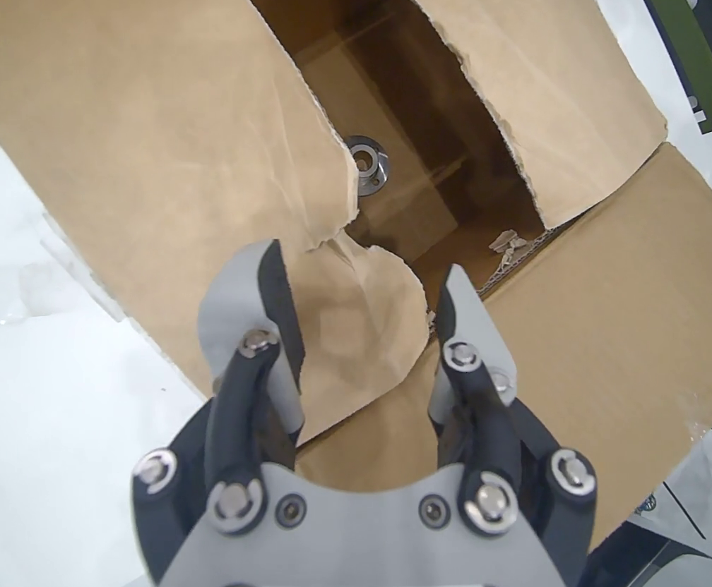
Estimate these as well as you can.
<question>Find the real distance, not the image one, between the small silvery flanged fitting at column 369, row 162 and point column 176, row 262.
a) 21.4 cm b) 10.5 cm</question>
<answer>a) 21.4 cm</answer>
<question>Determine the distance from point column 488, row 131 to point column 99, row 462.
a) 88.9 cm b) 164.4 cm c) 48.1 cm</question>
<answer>c) 48.1 cm</answer>
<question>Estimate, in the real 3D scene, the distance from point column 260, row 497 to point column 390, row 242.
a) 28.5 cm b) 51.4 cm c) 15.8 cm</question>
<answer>a) 28.5 cm</answer>
